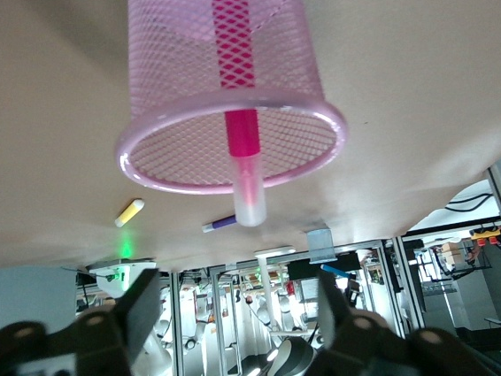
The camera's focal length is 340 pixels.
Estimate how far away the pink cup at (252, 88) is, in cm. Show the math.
Real span ≈ 6.5 cm
Edges: (130, 88), (322, 88)
Span in pixels = 322 − 130 = 192 px
Distance from the camera = focal length × real span ÷ span in pixels = 340 × 6.5 ÷ 192 = 11.5 cm
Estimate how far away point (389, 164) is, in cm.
51.7
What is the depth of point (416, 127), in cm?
39.2
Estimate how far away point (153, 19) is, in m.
0.117
